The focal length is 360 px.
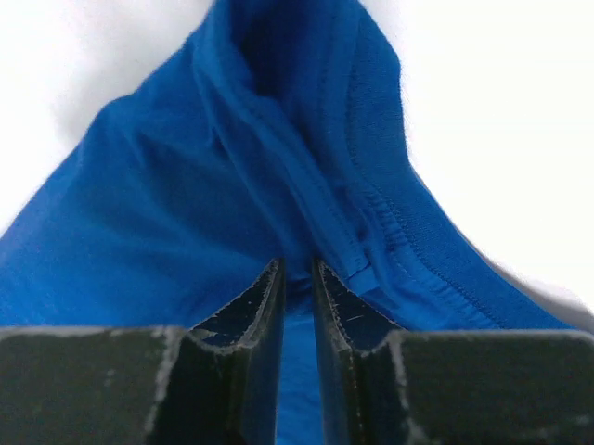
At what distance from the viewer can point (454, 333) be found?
35 mm

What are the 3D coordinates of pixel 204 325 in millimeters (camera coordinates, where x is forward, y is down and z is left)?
(82, 24, 21)

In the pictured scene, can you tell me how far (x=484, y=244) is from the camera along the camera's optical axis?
0.135 meters

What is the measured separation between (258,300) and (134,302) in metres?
0.104

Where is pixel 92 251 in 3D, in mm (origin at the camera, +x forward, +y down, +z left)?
(166, 15, 95)

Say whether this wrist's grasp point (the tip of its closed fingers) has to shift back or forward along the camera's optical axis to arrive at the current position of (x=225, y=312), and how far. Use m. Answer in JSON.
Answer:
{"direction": "back", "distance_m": 0.059}

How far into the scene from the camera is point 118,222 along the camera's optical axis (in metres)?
0.157

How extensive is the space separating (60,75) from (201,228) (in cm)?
8.9

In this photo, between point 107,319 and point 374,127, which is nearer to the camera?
point 374,127

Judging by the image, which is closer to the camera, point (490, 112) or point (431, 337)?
point (431, 337)

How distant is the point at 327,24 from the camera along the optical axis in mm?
108

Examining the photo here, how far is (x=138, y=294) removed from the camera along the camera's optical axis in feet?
0.561

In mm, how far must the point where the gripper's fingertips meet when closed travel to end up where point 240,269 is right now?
24

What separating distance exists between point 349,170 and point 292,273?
49 millimetres

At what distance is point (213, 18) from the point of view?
110mm

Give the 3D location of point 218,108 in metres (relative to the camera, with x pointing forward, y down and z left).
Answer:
(0.124, -0.038, 0.027)

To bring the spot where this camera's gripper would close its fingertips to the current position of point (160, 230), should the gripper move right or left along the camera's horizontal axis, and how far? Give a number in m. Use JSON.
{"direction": "left", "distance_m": 0.057}

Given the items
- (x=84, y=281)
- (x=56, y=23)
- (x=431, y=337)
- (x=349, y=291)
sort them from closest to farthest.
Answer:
(x=431, y=337), (x=349, y=291), (x=56, y=23), (x=84, y=281)

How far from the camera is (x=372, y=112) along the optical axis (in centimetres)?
11.9

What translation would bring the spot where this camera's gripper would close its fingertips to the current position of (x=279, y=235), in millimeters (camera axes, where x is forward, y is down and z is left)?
(-7, -11, 6)

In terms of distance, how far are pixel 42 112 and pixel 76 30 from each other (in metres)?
0.044

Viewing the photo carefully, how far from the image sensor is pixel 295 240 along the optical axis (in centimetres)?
14.2

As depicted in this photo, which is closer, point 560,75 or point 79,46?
point 560,75

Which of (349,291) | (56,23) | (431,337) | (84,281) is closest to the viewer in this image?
(431,337)

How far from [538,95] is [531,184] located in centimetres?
2.9

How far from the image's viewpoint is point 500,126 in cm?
11.9

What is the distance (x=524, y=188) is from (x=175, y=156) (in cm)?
12.6
